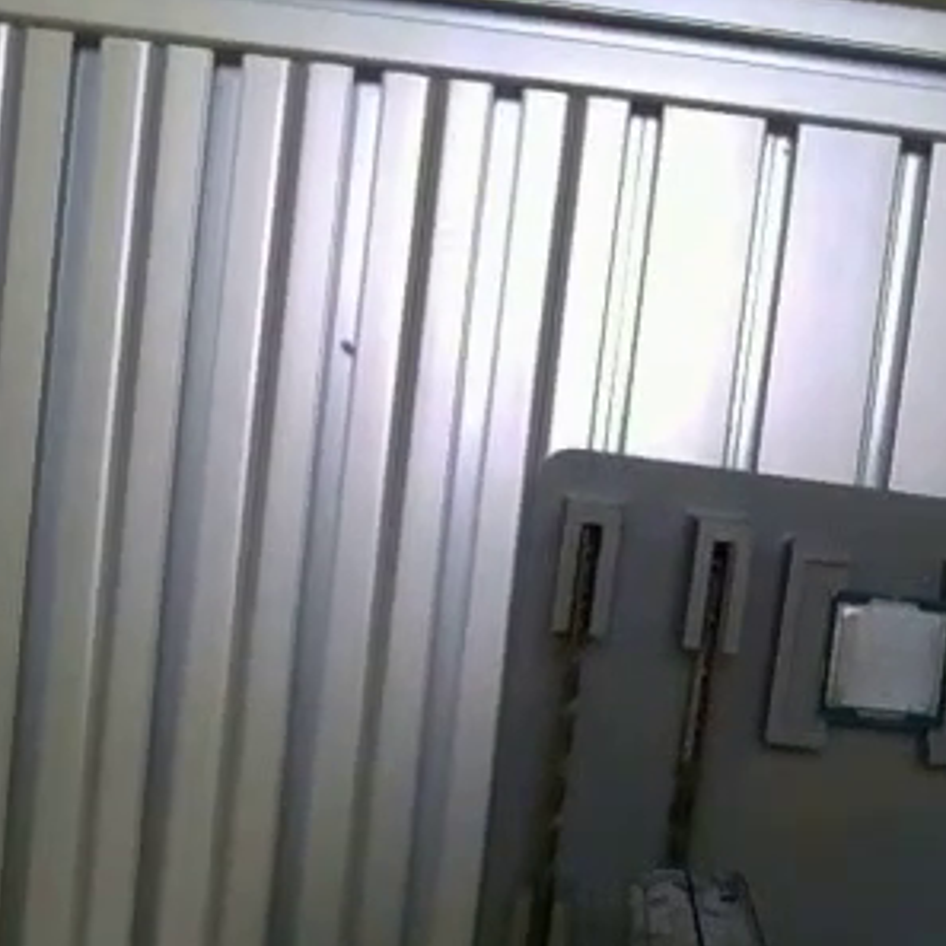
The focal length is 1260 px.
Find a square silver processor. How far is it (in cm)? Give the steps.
Position in the image: (887, 654)
Endpoints: (880, 724), (894, 601)
Size in pixels = √((894 - 880)² + (724 - 601)²) = 124 px
Physical size ≈ 3.5 cm
Distance = focal length × physical size / size in pixels = 1260 × 3.5 / 124 = 35.6 cm
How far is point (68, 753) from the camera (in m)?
0.367
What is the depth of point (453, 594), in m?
0.368
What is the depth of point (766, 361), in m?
0.364
